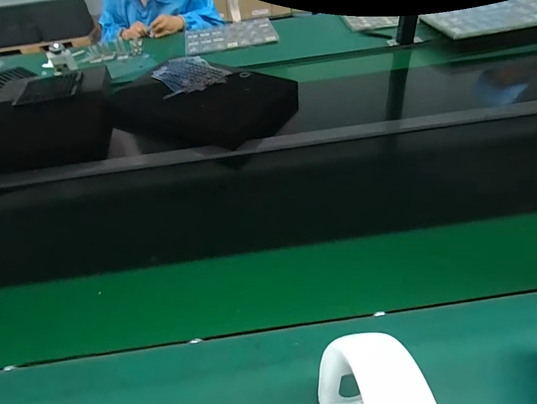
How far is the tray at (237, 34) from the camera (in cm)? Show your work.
Edges: (185, 44), (276, 30)
Actual span ≈ 34.4 cm
Apparent span = √((276 − 185)² + (44 − 30)²) = 92 px
Focal length ≈ 360 px
Depth = focal length × actual span ÷ apparent span = 360 × 34.4 ÷ 92 = 134.6 cm
